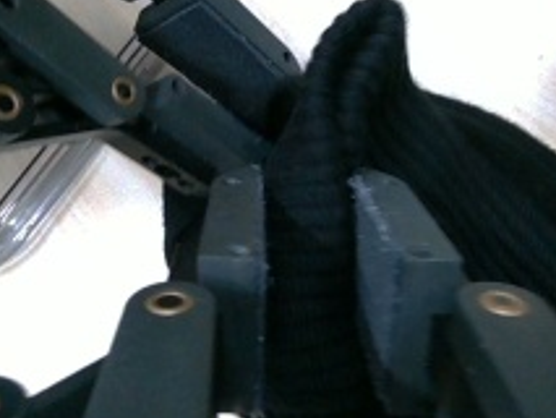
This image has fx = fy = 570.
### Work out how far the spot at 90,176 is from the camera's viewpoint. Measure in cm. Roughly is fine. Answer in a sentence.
From where the picture was taken, the spot at 90,176 is about 16 cm away.

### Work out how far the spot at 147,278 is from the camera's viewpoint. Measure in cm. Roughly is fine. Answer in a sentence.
From where the picture was taken, the spot at 147,278 is about 15 cm away.

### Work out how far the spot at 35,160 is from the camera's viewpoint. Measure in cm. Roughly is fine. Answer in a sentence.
From where the picture was taken, the spot at 35,160 is about 16 cm away.

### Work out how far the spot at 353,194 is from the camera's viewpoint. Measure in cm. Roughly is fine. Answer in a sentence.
From where the picture was taken, the spot at 353,194 is about 9 cm away.

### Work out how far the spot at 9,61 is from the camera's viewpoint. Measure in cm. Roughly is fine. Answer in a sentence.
From where the picture was taken, the spot at 9,61 is about 9 cm away.

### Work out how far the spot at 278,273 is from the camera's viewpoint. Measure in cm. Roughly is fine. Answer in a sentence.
From where the picture was taken, the spot at 278,273 is about 9 cm away.

